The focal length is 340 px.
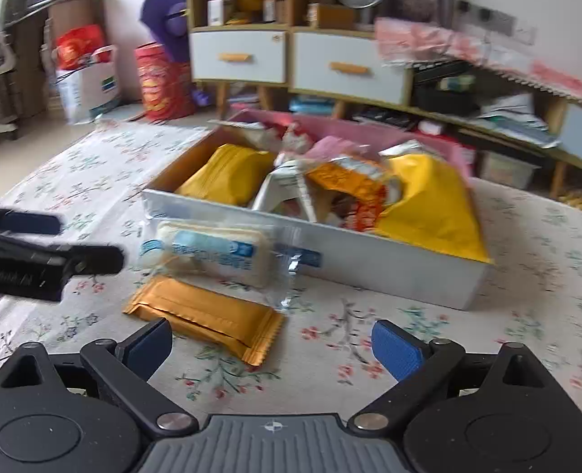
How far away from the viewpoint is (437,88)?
887mm

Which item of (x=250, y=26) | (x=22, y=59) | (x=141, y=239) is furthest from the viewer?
(x=22, y=59)

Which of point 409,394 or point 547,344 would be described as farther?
point 547,344

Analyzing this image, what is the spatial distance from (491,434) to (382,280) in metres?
0.172

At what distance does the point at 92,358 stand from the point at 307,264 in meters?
0.165

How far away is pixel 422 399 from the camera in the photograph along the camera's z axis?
0.207 ft

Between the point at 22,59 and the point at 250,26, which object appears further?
the point at 22,59

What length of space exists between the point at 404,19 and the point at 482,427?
51.69 inches

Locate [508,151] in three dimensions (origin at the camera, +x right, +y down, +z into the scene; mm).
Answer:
(720, -281, 915)

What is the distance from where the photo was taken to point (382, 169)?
0.849 ft

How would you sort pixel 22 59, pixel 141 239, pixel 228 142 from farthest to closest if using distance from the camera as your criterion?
pixel 22 59 → pixel 228 142 → pixel 141 239

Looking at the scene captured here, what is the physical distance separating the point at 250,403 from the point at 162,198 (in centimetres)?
15.2

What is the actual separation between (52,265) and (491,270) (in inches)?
11.94

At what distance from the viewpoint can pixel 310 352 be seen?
7.35 inches

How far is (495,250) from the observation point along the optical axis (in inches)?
10.46

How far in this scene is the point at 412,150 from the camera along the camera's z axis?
0.972ft

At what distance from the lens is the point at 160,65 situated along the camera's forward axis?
120.2 centimetres

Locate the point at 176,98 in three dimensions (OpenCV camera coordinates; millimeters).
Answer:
(-489, -598, 1311)

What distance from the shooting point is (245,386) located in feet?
0.551

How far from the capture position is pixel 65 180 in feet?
1.149

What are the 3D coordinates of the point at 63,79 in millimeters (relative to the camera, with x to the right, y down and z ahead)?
(-1106, -782, 1244)

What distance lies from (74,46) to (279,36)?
102.9 centimetres

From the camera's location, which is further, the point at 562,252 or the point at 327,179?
the point at 562,252
